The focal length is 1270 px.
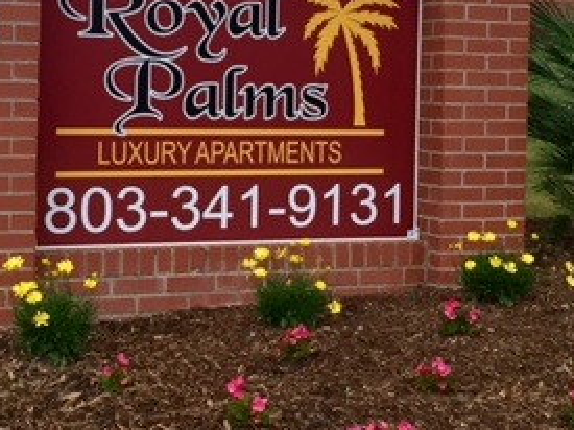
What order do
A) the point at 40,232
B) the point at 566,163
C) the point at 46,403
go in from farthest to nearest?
the point at 566,163, the point at 40,232, the point at 46,403

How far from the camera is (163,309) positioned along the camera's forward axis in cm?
530

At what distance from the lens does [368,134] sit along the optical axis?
5.69m

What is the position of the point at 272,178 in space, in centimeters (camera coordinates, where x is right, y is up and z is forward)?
(-6, 16, 551)

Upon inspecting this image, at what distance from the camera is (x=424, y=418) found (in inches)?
172

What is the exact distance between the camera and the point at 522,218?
19.0 ft

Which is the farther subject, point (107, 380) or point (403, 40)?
point (403, 40)

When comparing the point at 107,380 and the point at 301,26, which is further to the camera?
the point at 301,26

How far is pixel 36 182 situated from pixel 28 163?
14 centimetres

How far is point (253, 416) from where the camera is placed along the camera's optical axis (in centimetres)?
423

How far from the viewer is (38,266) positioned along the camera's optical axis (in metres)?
5.07

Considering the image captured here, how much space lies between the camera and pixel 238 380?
435cm

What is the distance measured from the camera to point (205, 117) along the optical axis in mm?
5396

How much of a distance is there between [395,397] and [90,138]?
1678 millimetres

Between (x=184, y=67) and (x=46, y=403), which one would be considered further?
(x=184, y=67)

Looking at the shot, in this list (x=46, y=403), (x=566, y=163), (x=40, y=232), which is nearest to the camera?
(x=46, y=403)

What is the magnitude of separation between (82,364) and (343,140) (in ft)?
5.40

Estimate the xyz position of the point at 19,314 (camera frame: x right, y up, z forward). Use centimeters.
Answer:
(-98, -36, 470)

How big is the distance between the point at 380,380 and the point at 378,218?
4.06 ft

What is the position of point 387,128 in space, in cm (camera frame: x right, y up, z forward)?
(45, 39, 572)

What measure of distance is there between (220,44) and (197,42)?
10 centimetres

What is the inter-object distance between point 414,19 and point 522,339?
1565 mm

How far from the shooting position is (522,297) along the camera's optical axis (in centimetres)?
550
